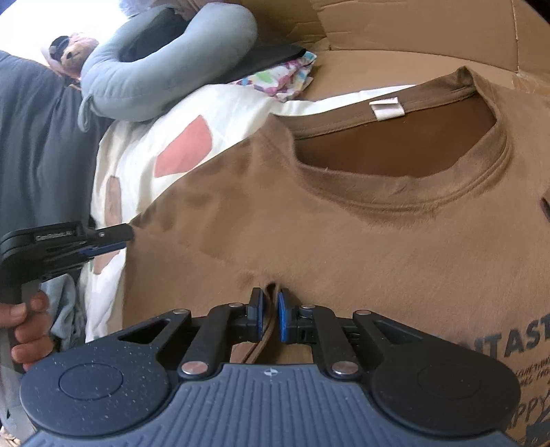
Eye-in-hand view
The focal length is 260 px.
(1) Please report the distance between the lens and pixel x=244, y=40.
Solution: 26.2 cm
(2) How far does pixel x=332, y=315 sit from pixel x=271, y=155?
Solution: 15.0 cm
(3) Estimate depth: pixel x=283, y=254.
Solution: 17.2 cm
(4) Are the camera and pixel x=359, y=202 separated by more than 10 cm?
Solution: Yes
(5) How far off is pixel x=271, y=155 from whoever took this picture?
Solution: 20.3 cm
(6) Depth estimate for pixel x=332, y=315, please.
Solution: 8.8 cm
